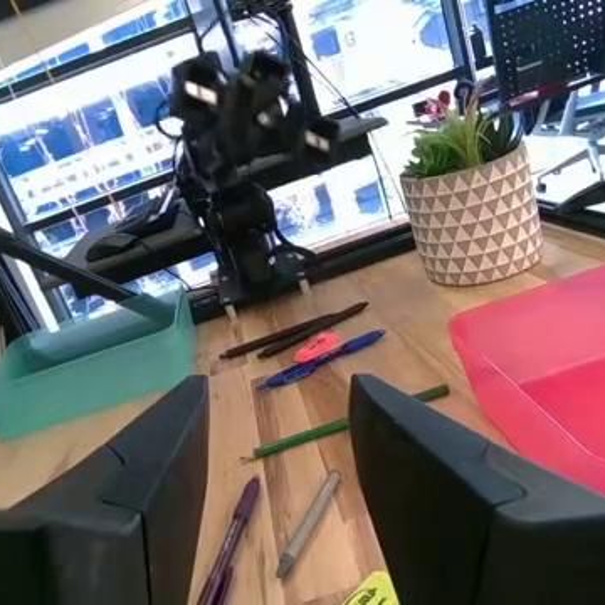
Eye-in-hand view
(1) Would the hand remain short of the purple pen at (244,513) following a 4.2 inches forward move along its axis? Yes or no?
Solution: Yes.
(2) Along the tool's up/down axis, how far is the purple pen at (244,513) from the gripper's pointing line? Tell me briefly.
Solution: Should be 8.1 inches down.
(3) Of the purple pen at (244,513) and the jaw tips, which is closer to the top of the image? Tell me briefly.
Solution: The jaw tips are nearer the top of the image than the purple pen at (244,513).
